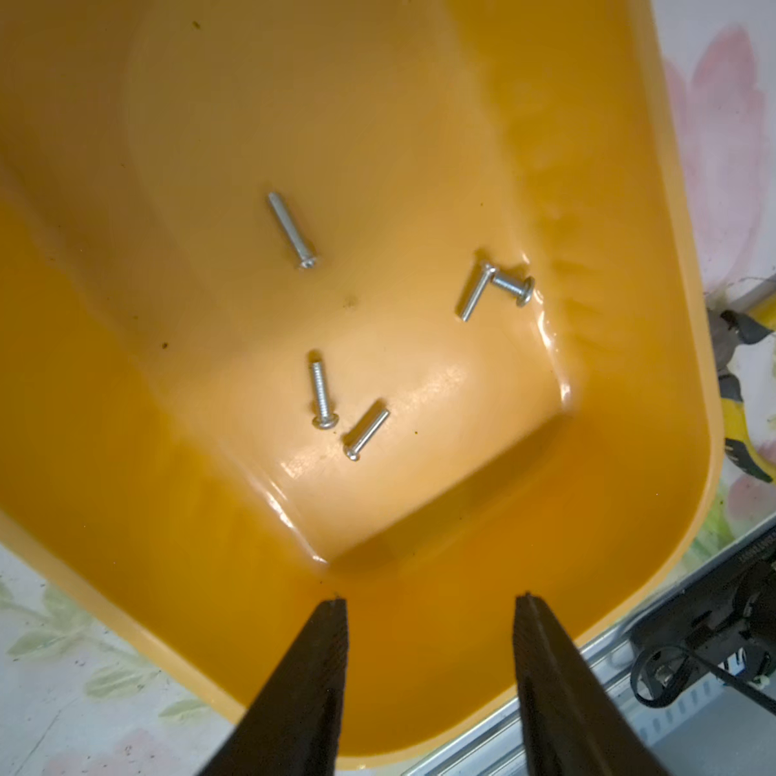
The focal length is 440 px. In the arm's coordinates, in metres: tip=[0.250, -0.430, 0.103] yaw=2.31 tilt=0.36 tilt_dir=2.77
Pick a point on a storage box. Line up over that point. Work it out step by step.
Storage box: at (21, 203)
Going straight down, the gripper lands at: (363, 450)
Gap right in the picture ~ -0.088 m
Gap up in the picture ~ 0.084 m
Picture right, in the arm's axes = (cos(yaw), sin(yaw)) = (cos(2.31), sin(2.31)) = (-0.674, 0.739)
Picture up, in the arm's axes = (-sin(yaw), cos(yaw)) = (-0.739, -0.674)
Move = gap right * picture right + gap up * picture up = -0.088 * (-0.674, 0.739) + 0.084 * (-0.739, -0.674) = (-0.003, -0.122) m
Goal = tip + move = (0.250, -0.430) + (-0.003, -0.122) = (0.247, -0.552) m
Length of the move = sqrt((-0.003)**2 + (-0.122)**2) = 0.122 m
Lined up to begin with (within 0.02 m)? 0.122 >= 0.02, so no
